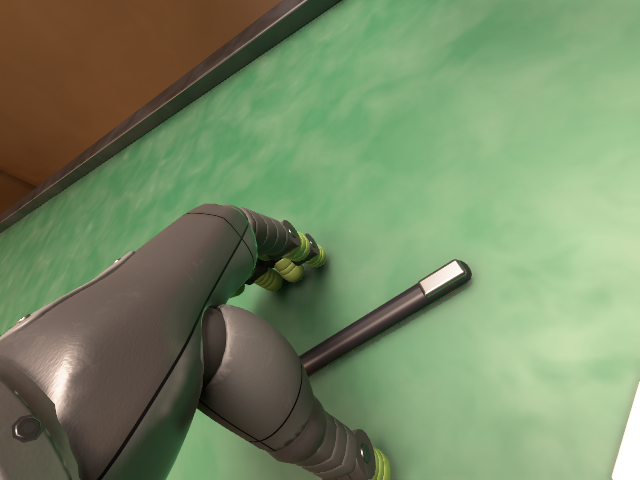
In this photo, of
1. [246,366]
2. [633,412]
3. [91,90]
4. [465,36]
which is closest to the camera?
[246,366]

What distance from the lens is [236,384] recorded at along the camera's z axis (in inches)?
3.66

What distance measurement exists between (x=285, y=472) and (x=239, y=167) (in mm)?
253

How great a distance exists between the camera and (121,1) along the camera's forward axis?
139.5 centimetres

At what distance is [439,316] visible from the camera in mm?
170

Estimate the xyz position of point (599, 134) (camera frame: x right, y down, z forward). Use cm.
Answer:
(12.7, -4.8, 16.3)

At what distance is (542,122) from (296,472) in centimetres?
21.4

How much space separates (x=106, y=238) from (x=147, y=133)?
18.7 centimetres

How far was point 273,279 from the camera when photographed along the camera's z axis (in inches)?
8.83

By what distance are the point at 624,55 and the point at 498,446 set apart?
0.616 ft

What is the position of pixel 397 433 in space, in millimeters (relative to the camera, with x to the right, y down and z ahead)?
(34, 85, 158)

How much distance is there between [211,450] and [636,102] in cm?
28.3

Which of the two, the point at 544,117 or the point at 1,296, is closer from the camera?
the point at 544,117

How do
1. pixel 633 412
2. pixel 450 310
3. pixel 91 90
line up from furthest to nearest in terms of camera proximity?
pixel 91 90, pixel 450 310, pixel 633 412

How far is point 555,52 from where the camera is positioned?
0.195 metres

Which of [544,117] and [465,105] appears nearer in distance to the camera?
[544,117]

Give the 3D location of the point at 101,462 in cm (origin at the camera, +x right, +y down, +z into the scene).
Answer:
(-3.7, 3.8, 6.1)

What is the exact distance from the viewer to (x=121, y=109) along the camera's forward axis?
1.881m

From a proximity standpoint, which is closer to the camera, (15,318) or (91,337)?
(91,337)

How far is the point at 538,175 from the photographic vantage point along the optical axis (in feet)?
0.562

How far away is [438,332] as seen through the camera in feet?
0.546

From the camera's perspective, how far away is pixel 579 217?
0.502 feet

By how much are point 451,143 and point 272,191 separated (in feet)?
0.472
